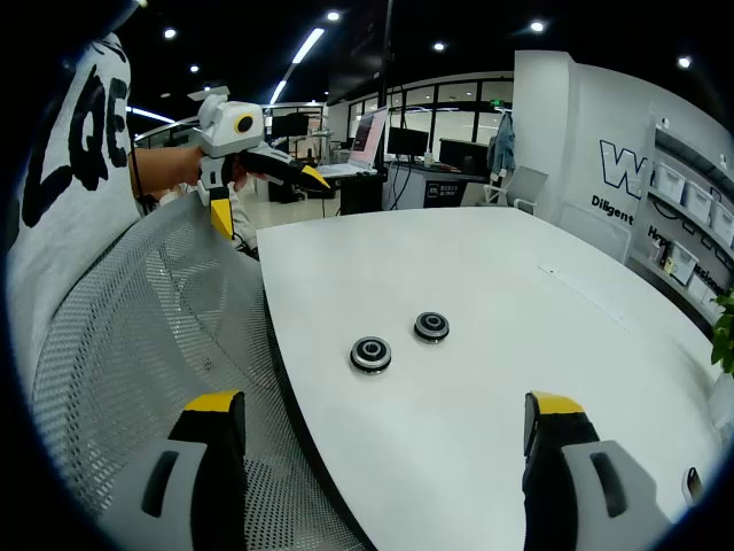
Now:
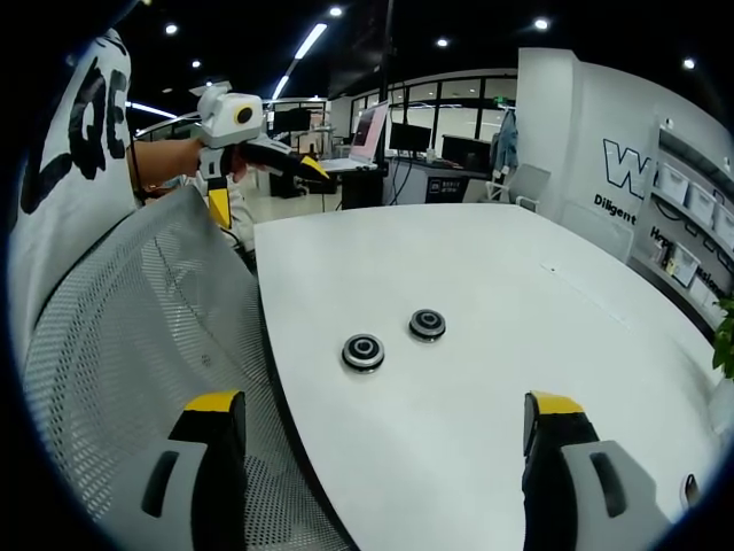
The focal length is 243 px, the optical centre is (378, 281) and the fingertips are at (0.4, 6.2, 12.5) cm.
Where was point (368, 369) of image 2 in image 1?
[376, 370]
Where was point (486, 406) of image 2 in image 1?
[489, 406]
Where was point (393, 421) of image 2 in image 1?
[401, 421]
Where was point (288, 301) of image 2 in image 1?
[293, 306]
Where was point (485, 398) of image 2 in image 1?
[488, 398]
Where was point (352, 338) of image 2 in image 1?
[360, 340]
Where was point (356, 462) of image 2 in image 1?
[366, 460]
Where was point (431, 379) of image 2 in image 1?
[436, 379]
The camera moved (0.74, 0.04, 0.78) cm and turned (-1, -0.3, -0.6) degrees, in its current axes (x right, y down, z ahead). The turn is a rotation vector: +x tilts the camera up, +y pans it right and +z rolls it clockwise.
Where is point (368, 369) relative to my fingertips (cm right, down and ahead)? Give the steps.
Match in image 1: (376, 370)
Lens distortion: small
With the camera's turn undone = (376, 370) rotated by (1, 0.3, 0.6) degrees = (376, 365)
Parallax in x = 376 - 368 = 8 px, too small to triangulate
Depth by eye ≈ 23.2 cm
Right of the camera ≈ -1.0 cm
Down from the camera ≈ 8.8 cm
Offset = (right, down, depth) - fingertips = (-1.0, 8.8, 23.2) - (0.4, 6.2, 12.5) = (-1.4, 2.6, 10.7) cm
Between the fingers? no
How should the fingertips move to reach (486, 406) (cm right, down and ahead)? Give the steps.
Match in image 1: (489, 406)
Lens distortion: too large to triangulate
Depth by eye ≈ 20.3 cm
Right of the camera ≈ 10.9 cm
Down from the camera ≈ 12.6 cm
Offset = (right, down, depth) - fingertips = (10.9, 12.6, 20.3) - (0.4, 6.2, 12.5) = (10.5, 6.4, 7.8) cm
Between the fingers? no
